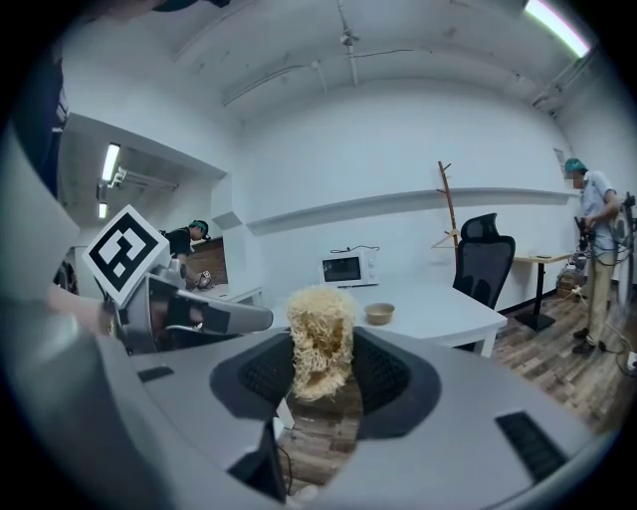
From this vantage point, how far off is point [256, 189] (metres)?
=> Close to 1.674 m.
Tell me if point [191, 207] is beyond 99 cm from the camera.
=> Yes.
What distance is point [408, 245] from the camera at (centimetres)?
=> Point [408, 245] sits about 136.5 cm away.
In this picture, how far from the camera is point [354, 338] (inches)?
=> Somewhere near 3.8 in.
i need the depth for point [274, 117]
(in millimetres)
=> 1594 mm or so.
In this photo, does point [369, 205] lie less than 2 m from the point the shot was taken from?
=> Yes.
